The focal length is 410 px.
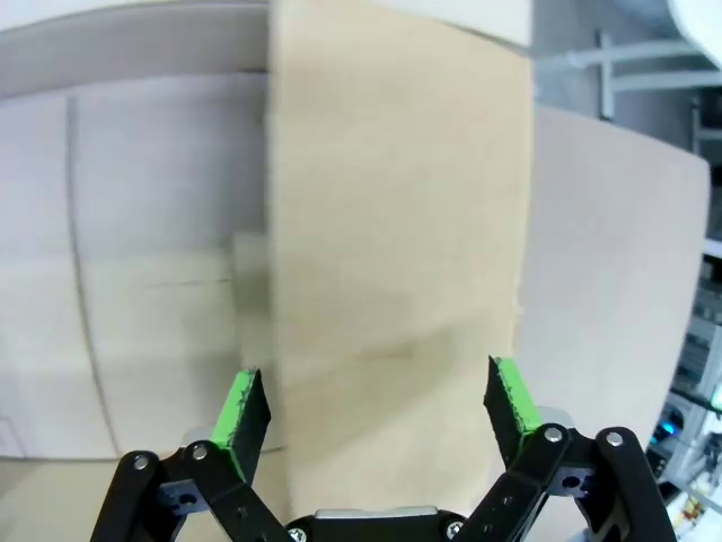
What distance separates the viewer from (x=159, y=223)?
0.21 meters

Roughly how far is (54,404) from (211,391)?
0.12 metres

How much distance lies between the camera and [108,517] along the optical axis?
6.6 centimetres

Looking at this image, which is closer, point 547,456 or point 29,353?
point 547,456

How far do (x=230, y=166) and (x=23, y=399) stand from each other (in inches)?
8.43

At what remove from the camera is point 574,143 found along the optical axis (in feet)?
0.97

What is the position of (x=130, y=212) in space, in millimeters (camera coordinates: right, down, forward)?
(-135, -38, 205)

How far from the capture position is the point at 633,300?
36.8 cm

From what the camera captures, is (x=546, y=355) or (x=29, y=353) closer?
(x=29, y=353)

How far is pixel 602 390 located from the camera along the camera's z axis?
38.2 cm

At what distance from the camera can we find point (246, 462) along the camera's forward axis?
104 millimetres

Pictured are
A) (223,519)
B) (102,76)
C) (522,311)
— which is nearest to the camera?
(223,519)

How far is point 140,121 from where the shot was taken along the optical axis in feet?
0.64

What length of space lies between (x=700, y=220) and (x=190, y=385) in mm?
579

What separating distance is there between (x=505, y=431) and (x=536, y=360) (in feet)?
0.81

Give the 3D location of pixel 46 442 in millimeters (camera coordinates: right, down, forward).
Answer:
(-226, 116, 209)

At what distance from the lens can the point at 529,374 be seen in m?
0.33

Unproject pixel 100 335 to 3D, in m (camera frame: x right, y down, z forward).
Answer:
(-0.163, 0.035, 0.212)

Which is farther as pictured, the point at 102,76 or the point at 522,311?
the point at 522,311

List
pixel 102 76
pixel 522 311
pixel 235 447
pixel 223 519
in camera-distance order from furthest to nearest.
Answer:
pixel 522 311 > pixel 102 76 > pixel 235 447 > pixel 223 519

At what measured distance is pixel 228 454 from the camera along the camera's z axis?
3.59 inches

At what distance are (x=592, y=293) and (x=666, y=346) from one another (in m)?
0.20

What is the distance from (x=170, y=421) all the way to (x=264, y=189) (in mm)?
163
